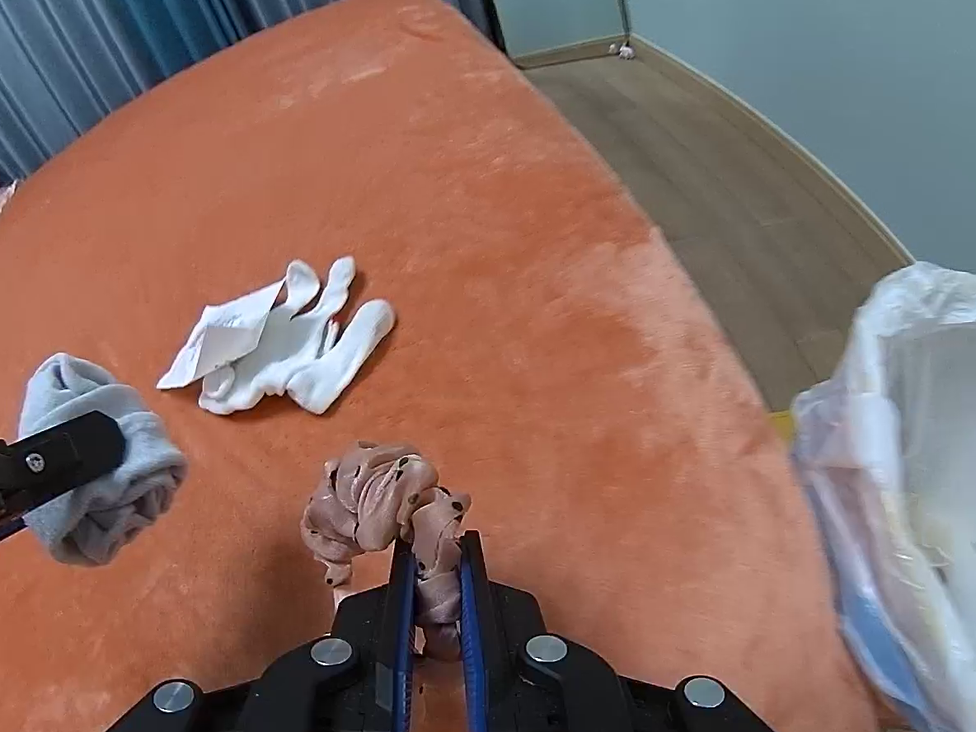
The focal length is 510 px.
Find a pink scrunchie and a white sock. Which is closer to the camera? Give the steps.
Pink scrunchie: pixel (377, 495), depth ~ 12.4 cm
White sock: pixel (321, 380), depth ~ 25.0 cm
Depths: 12.4 < 25.0
Closer to the camera: pink scrunchie
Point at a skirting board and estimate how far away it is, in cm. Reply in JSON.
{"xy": [642, 49], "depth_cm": 137.1}
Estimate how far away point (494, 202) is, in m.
0.307
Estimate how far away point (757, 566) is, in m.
0.162
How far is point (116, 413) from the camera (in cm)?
14.5
